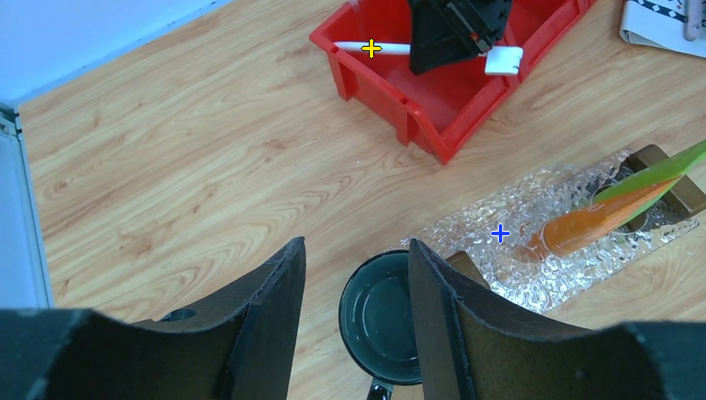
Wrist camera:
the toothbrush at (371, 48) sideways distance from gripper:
Right: 1.2 cm.
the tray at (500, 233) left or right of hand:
Right.
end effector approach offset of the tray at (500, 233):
11.5 cm.
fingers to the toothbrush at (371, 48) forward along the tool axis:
25.8 cm.
